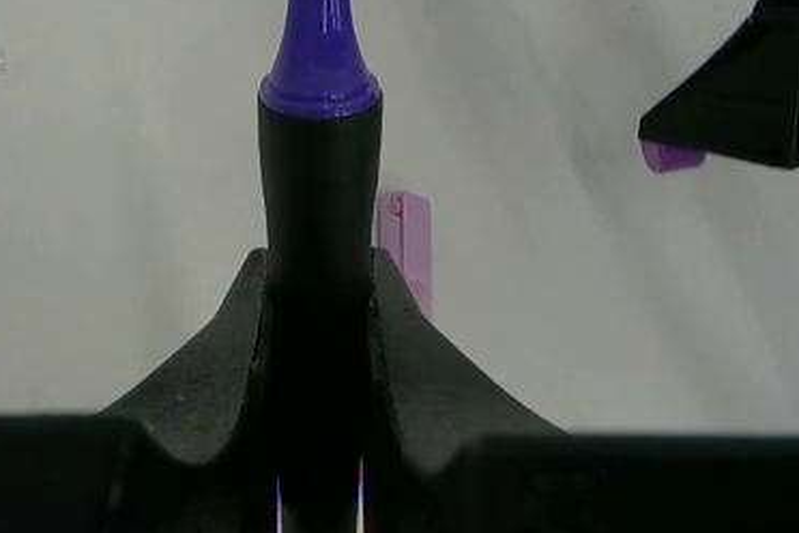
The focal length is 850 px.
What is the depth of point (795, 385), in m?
0.476
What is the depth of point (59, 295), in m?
0.302
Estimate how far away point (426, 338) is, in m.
0.102
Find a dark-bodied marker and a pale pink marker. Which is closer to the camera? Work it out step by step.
Dark-bodied marker: at (321, 93), depth: about 10.5 cm
Pale pink marker: at (400, 213), depth: about 37.6 cm
Comparison: 10.5 < 37.6
Closer to the camera: dark-bodied marker
